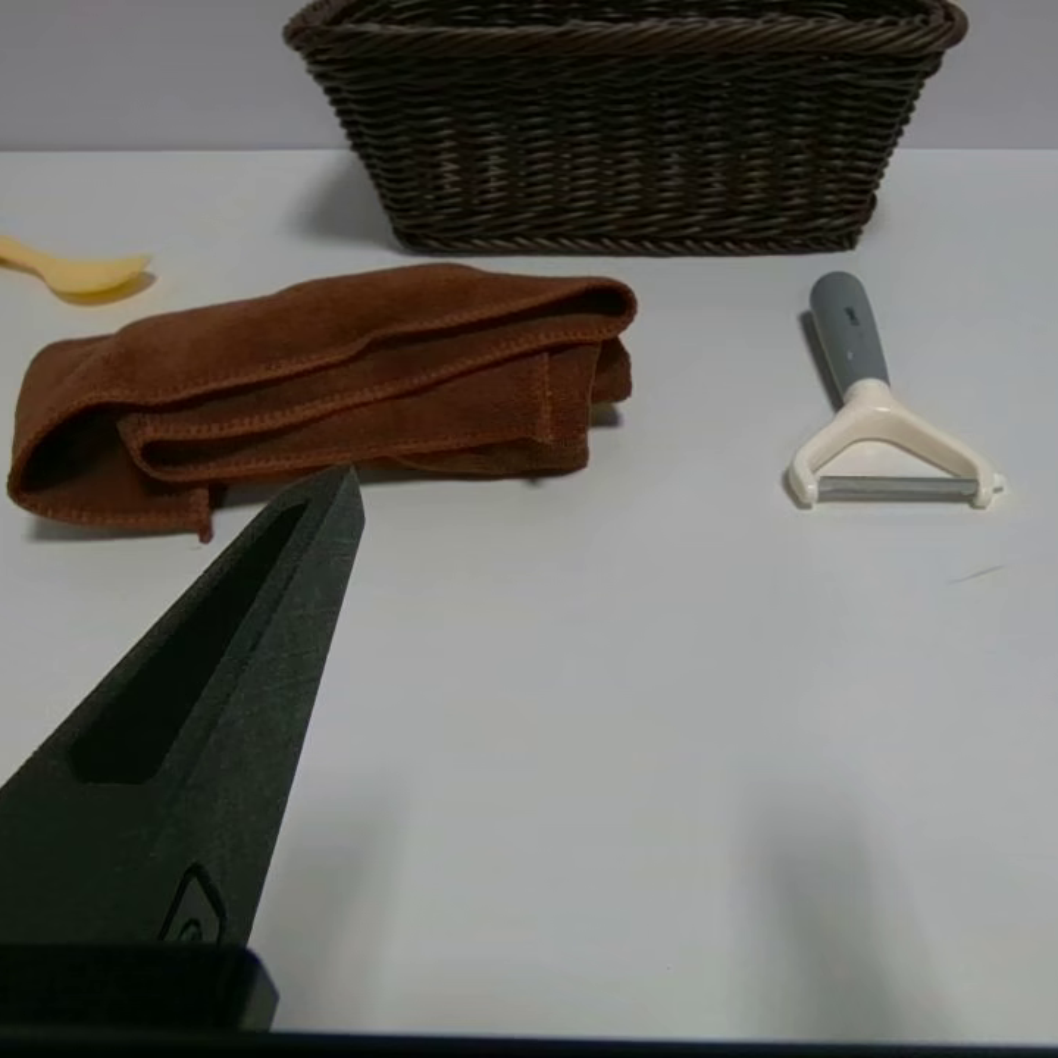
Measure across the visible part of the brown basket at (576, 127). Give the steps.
Real size ≈ 25.4 cm
Edges: (344, 127), (902, 127)
Size in pixels = 902 - 344 = 558 px
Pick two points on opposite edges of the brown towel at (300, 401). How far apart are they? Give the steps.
Real size ≈ 18.6 cm
Edges: (13, 455), (618, 342)
Size in pixels = sqrt((618 - 13)^2 + (455 - 342)^2) = 615 px
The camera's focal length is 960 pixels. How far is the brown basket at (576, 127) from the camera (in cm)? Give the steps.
Depth = focal length * real size / size in pixels = 960 * 25.4 / 558 = 43.7 cm
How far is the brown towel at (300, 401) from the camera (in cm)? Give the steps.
Depth = focal length * real size / size in pixels = 960 * 18.6 / 615 = 29.0 cm
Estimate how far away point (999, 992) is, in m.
0.190
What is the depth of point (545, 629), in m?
0.271
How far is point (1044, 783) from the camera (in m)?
0.230
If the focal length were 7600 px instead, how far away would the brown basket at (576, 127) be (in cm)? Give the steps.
Depth = focal length * real size / size in pixels = 7600 * 25.4 / 558 = 345.9 cm
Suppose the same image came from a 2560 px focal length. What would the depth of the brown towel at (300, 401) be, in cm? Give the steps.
Depth = focal length * real size / size in pixels = 2560 * 18.6 / 615 = 77.4 cm
